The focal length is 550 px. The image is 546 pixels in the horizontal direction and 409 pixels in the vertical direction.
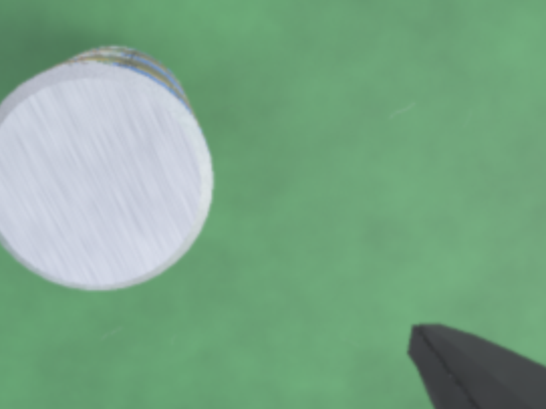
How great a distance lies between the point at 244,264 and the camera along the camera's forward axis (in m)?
0.303

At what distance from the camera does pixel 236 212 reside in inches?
11.50

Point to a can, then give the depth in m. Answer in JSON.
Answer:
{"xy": [95, 170], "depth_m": 0.160}

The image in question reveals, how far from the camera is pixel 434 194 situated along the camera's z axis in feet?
1.024

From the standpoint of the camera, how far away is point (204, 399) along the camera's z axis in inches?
12.82
